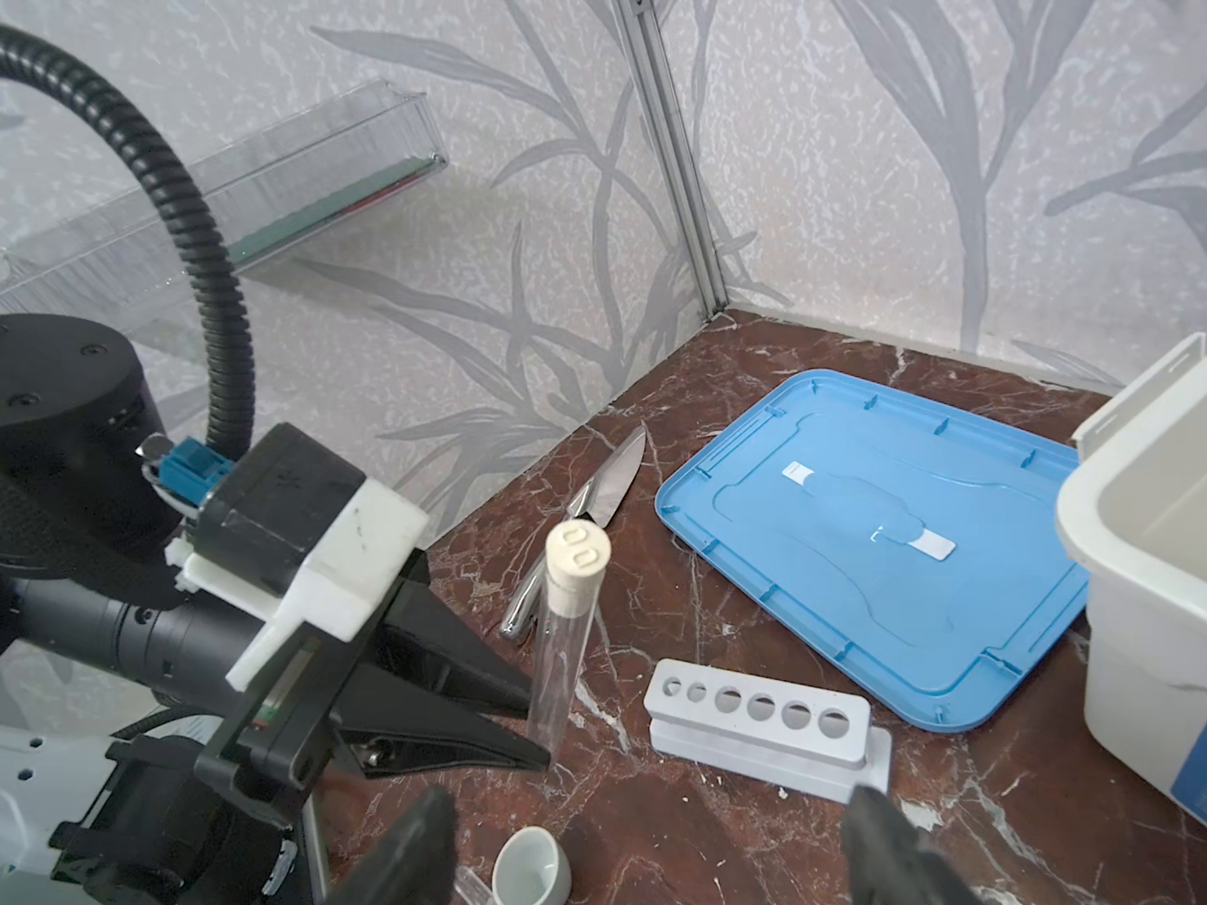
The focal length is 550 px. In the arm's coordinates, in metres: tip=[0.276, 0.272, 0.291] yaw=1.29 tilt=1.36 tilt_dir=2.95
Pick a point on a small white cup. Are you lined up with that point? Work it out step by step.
Small white cup: at (529, 884)
Spot straight below the gripper: below the picture
Error right in the picture ≈ -0.167 m
Error up in the picture ≈ 0.079 m
Picture right, in the arm's axes = (cos(yaw), sin(yaw)) = (cos(1.29), sin(1.29)) = (0.277, 0.961)
Picture up, in the arm's axes = (-sin(yaw), cos(yaw)) = (-0.961, 0.277)
Move = error right × picture right + error up × picture up = -0.167 × (0.277, 0.961) + 0.079 × (-0.961, 0.277) = (-0.122, -0.139) m
Target = tip + move = (0.276, 0.272) + (-0.122, -0.139) = (0.154, 0.133) m
Length of the move = √((-0.122)² + (-0.139)²) = 0.185 m
Lined up (within 0.02 m)? 0.185 ≥ 0.02, so no
